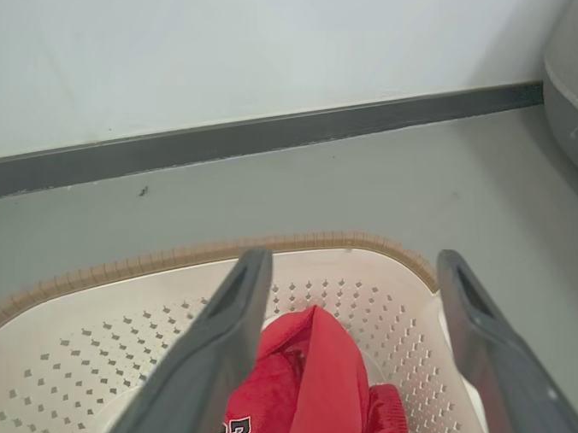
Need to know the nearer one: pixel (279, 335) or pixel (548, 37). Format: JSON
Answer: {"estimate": "pixel (279, 335)"}
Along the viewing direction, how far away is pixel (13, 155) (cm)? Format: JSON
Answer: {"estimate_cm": 49.8}
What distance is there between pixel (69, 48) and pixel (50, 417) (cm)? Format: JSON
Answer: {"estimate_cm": 32.1}
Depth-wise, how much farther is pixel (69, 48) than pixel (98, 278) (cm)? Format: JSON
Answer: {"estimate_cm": 13.6}
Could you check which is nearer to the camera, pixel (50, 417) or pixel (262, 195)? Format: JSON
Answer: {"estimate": "pixel (50, 417)"}
